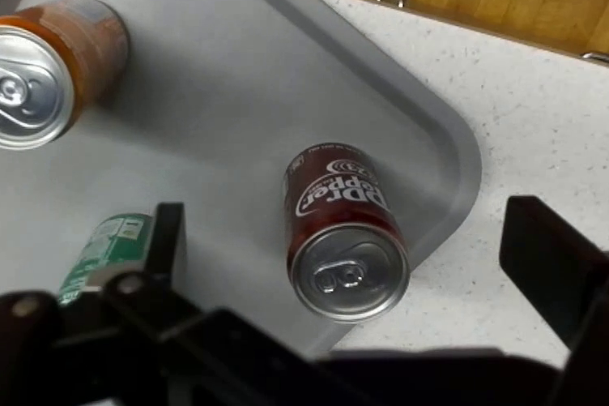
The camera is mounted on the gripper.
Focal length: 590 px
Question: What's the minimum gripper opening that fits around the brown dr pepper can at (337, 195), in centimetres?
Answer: 5.2 cm.

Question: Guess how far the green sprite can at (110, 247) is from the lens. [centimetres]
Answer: 33.6 cm.

